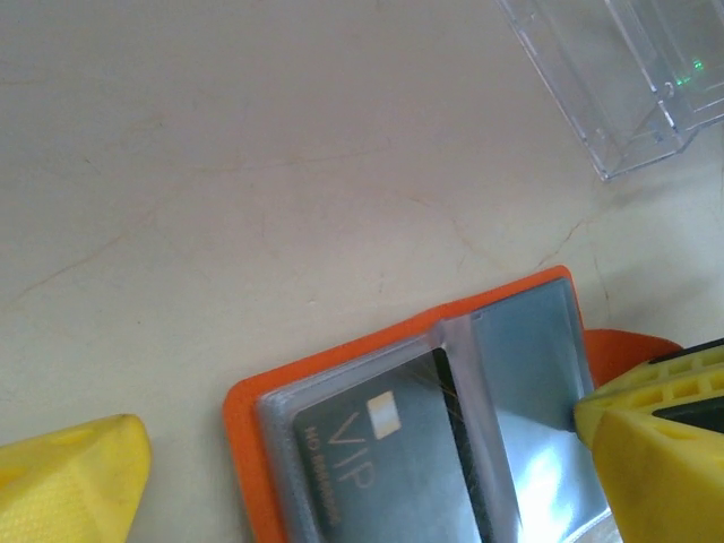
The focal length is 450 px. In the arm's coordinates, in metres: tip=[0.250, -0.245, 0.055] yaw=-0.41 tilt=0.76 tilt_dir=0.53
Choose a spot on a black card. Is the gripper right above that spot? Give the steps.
Black card: pixel (368, 464)
Going straight down, the gripper lands at: (318, 416)
Offset right in the image ≈ 0.015 m
Offset up in the image ≈ -0.013 m
Image right, in the arm's axes = (cos(yaw), sin(yaw)) = (cos(-0.41), sin(-0.41)) = (0.917, -0.399)
Image up, in the arm's axes = (-sin(yaw), cos(yaw)) = (0.399, 0.917)
Move = offset right × image right + offset up × image up = 0.015 × (0.917, -0.399) + (-0.013) × (0.399, 0.917) = (0.009, -0.018) m
New position = tip + move = (0.250, -0.245) + (0.009, -0.018) = (0.259, -0.263) m
Length of the move = √(0.009² + (-0.018)²) = 0.02012 m
Lined up (within 0.02 m)? 0.02012 ≥ 0.02, so no
